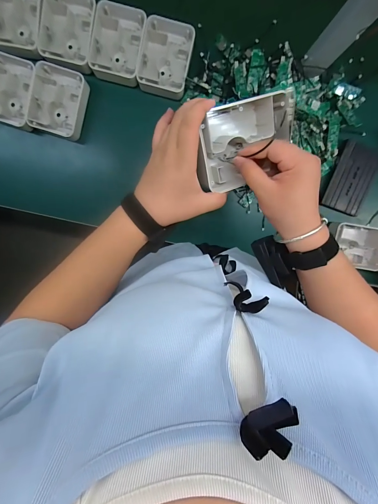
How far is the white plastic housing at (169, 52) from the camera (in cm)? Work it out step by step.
Opposite edges: (172, 20), (156, 95)
True size ~ 15.8 cm
Size in the image = sqrt((172 - 156)**2 + (95 - 20)**2) = 77 px
Focal length ~ 260 px
Distance from the camera = focal length * true size / size in the image = 260 * 15.8 / 77 = 53.4 cm
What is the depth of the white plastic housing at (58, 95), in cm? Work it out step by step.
Opposite edges: (64, 67), (50, 133)
True size ~ 14.2 cm
Size in the image = sqrt((64 - 50)**2 + (133 - 67)**2) = 67 px
Distance from the camera = focal length * true size / size in the image = 260 * 14.2 / 67 = 55.1 cm
